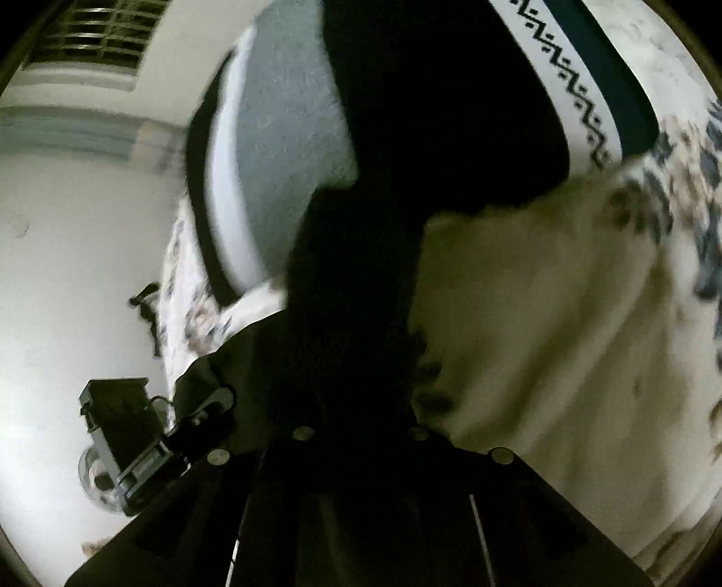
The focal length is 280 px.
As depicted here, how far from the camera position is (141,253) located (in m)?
1.331

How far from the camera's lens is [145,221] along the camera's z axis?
4.456ft

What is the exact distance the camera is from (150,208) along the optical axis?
1.388 metres

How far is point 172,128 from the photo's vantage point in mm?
1067

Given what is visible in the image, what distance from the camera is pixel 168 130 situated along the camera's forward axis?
1.064 m

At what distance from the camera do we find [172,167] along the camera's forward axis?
3.970ft

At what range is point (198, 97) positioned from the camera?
0.926 m

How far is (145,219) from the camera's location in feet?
4.452
